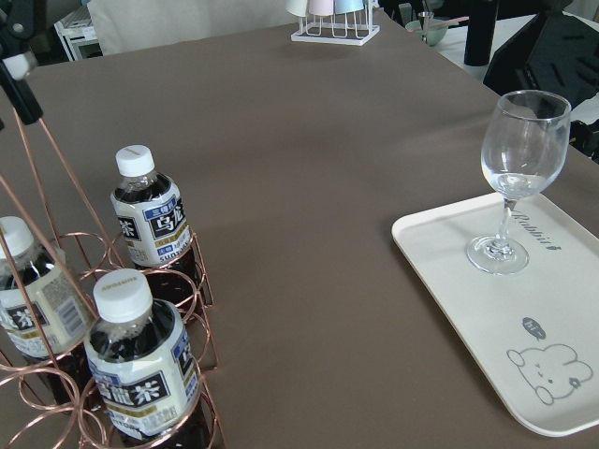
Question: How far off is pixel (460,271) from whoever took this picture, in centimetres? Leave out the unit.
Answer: 51.9

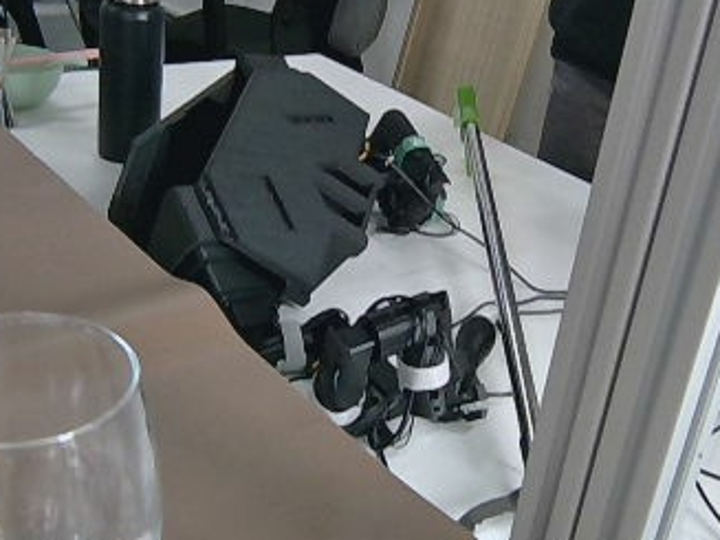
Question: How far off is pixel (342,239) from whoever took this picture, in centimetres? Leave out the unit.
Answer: 85.3

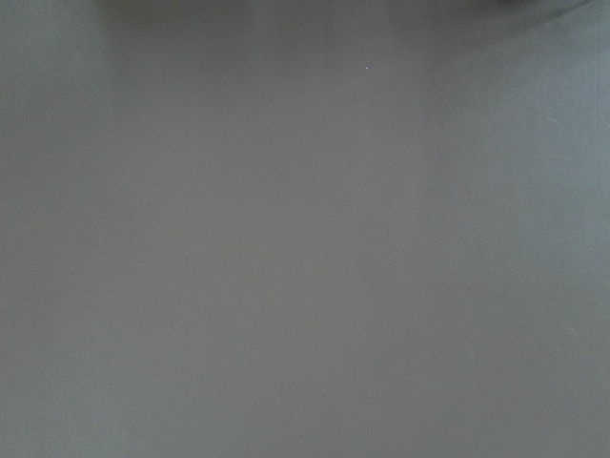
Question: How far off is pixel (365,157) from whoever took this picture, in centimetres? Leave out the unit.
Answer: 33.7

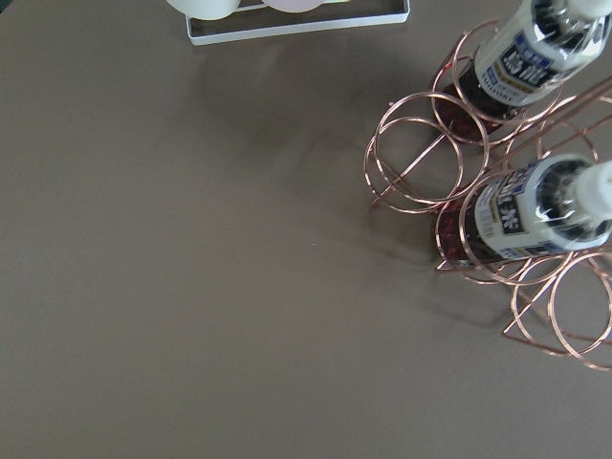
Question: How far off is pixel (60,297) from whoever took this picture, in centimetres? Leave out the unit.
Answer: 43.3

